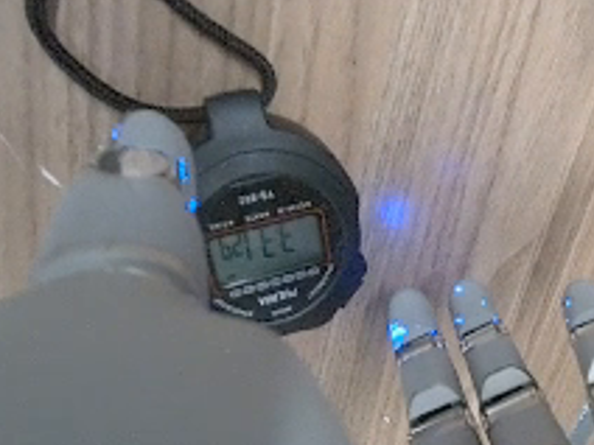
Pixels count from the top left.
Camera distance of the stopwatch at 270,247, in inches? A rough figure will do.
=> Its depth is about 8 inches.
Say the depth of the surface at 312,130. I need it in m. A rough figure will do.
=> Maybe 0.20 meters.
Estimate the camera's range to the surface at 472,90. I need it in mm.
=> 206 millimeters or so.
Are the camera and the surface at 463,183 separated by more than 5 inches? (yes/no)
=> yes
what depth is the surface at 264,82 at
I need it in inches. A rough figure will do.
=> Its depth is about 7 inches.
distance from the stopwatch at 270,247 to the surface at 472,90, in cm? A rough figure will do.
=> About 8 centimeters apart.
